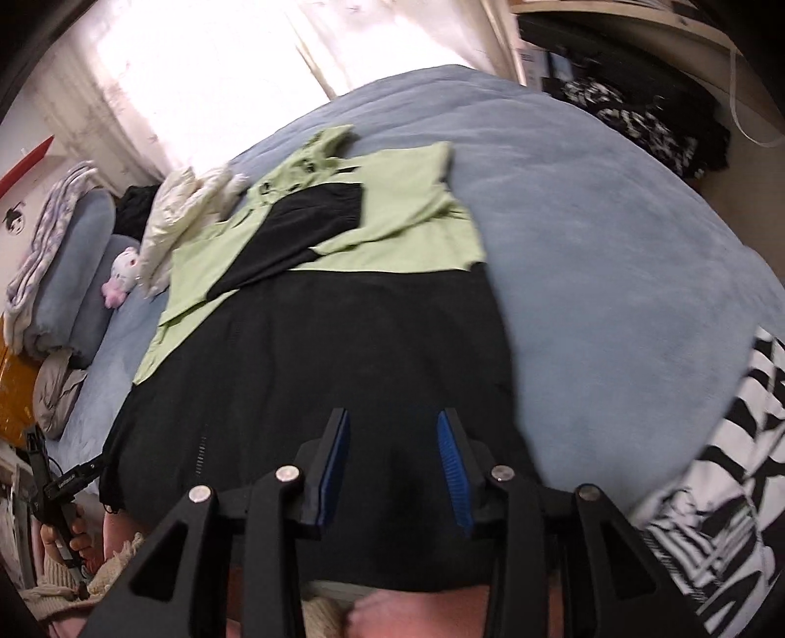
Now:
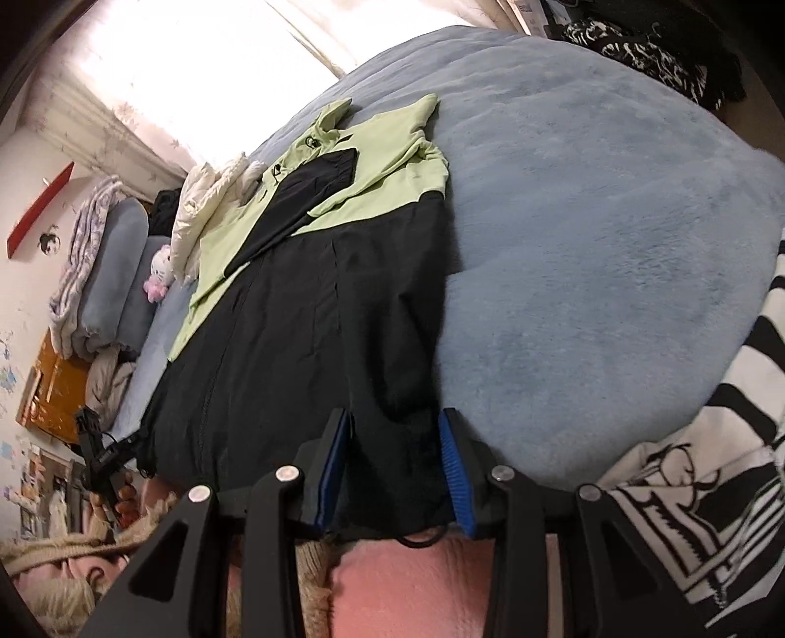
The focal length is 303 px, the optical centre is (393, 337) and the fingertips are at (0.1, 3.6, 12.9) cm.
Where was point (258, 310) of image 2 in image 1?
[262, 350]
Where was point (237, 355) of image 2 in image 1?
[239, 399]
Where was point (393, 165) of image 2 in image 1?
[417, 217]
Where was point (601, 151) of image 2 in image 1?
[621, 245]
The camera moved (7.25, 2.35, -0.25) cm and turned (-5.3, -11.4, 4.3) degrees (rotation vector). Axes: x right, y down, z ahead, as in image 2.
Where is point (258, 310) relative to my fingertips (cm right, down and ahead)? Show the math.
Same point in image 1: (262, 350)
Lens distortion: small
Corrected for the turn = (262, 350) rotated by (5.3, 11.4, -4.3) degrees = (329, 329)
Disparity in x = 329 − 258 = 71 px
Pixels from centre = 329 − 393 = -64 px
Depth = (focal length × move right − pixels from centre × move ahead) / disparity = (303 × 7.25 − (-64) × (-0.25)) / 71 = (2196.75 − 16) / 71 = 2180.75 / 71 = 30.7 cm
Right of the camera ≈ -14.8 cm
Down from the camera ≈ -2.9 cm
From the fingertips = (right, down, depth) − fingertips = (-14.8, -2.9, 30.7) − (0.1, 3.6, 12.9) = (-14.9, -6.5, 17.8) cm
Between the fingers? no
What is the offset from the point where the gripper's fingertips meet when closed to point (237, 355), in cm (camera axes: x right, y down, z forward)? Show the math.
Same point in image 1: (239, 399)
Lens distortion: noticeable, but triangulation still works here
Corrected for the turn = (239, 399) rotated by (5.3, 11.4, -4.3) degrees = (314, 375)
Disparity in x = 314 − 237 = 77 px
Pixels from centre = 314 − 393 = -79 px
Depth = (focal length × move right − pixels from centre × move ahead) / disparity = (303 × 7.25 − (-79) × (-0.25)) / 77 = (2196.75 − 19.75) / 77 = 2177 / 77 = 28.3 cm
Right of the camera ≈ -16.2 cm
Down from the camera ≈ 1.9 cm
From the fingertips = (right, down, depth) − fingertips = (-16.2, 1.9, 28.3) − (0.1, 3.6, 12.9) = (-16.3, -1.7, 15.4) cm
Between the fingers? no
